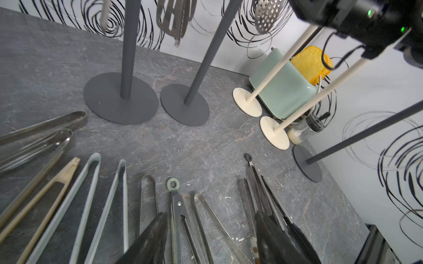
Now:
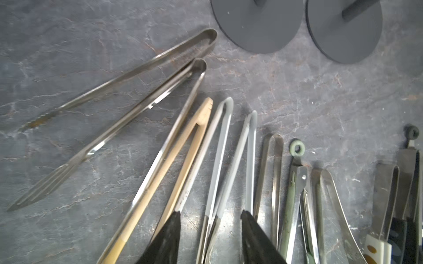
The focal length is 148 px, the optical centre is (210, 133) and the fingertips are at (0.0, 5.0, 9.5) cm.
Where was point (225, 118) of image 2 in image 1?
[95, 172]
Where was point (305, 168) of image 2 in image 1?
[179, 196]
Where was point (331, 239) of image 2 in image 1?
[226, 259]
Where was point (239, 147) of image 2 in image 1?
[109, 194]
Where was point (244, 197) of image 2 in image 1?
[120, 245]
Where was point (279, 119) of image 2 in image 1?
[153, 166]
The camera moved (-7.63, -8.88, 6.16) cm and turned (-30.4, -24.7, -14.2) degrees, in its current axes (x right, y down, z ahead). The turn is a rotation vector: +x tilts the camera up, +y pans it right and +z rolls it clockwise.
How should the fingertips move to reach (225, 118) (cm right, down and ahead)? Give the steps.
Same point in image 1: (95, 172)
Lens distortion: small
With the camera's turn undone = (95, 172) rotated by (30.4, 24.7, 14.2) degrees = (177, 73)
Parallax in x = 177 - 225 = -48 px
Pixels from centre = 177 - 210 = -33 px
Depth = (focal length × move right - pixels from centre × move ahead) / parallax = (148 × (-7.63) - (-33) × 6.16) / (-48) = (-1129.24 - (-203.28)) / (-48) = -925.96 / (-48) = 19.3 cm
Right of the camera ≈ 2.0 cm
Down from the camera ≈ -1.8 cm
Offset = (right, down, depth) - fingertips = (2.0, -1.8, 19.3) - (0.0, 5.0, 9.5) = (2.0, -6.8, 9.8) cm
Between the fingers? no
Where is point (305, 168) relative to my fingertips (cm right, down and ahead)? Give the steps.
Same point in image 1: (179, 196)
Lens distortion: small
With the camera's turn undone = (179, 196) rotated by (30.4, 24.7, 14.2) degrees = (241, 113)
Parallax in x = 241 - 305 = -64 px
Pixels from centre = 241 - 210 = 31 px
Depth = (focal length × move right - pixels from centre × move ahead) / parallax = (148 × (-7.63) - 31 × 6.16) / (-64) = (-1129.24 - 190.96) / (-64) = -1320.2 / (-64) = 20.6 cm
Right of the camera ≈ 13.3 cm
Down from the camera ≈ 4.6 cm
Offset = (right, down, depth) - fingertips = (13.3, 4.6, 20.6) - (0.0, 5.0, 9.5) = (13.3, -0.4, 11.1) cm
Between the fingers? no
